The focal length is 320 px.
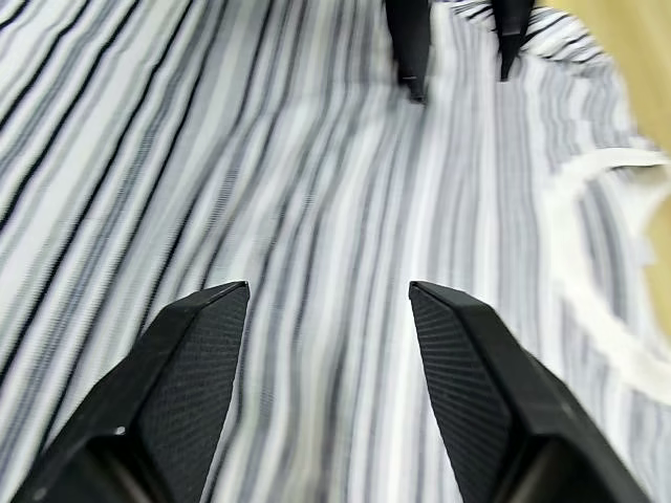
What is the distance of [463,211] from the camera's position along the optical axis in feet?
0.657

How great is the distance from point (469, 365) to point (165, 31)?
9.58 inches

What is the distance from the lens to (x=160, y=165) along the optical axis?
164mm

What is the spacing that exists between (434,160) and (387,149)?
33mm

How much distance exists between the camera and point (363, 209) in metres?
0.183

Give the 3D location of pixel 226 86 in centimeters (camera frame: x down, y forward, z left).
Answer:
(-11.0, 19.1, 6.4)

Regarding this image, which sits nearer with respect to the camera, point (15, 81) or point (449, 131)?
point (15, 81)

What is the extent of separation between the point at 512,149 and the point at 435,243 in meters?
0.101

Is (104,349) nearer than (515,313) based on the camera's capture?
Yes

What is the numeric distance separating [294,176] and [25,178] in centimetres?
12.3

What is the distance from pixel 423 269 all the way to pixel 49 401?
17.6 centimetres

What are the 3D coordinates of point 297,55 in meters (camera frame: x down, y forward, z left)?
(-0.142, 0.211, 0.024)

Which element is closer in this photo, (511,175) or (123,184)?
(123,184)

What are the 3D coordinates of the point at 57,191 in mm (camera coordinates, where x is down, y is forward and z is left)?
(-36, 145, 127)

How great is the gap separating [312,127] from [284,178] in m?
0.043

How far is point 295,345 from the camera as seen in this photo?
5.85 inches

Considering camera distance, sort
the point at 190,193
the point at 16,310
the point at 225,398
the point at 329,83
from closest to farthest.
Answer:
the point at 225,398
the point at 16,310
the point at 190,193
the point at 329,83

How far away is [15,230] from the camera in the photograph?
0.441 feet

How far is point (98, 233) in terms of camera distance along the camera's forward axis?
14.4 centimetres

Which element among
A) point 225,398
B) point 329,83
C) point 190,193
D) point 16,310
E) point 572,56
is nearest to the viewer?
point 225,398

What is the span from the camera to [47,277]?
5.22 inches

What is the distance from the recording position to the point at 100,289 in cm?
13.7

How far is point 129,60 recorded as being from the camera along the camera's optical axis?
0.179 meters
